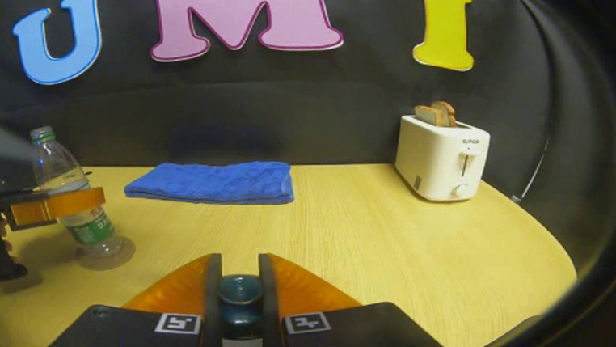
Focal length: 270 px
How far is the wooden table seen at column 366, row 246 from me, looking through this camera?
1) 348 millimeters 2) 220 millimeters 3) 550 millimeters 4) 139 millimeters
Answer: 1
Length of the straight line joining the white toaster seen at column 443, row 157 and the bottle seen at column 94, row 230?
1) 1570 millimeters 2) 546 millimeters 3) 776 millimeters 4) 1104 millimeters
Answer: 2
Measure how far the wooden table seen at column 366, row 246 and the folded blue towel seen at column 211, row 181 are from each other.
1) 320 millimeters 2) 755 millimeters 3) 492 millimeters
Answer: 1
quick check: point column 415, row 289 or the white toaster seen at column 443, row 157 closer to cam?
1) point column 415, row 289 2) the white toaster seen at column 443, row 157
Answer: 1
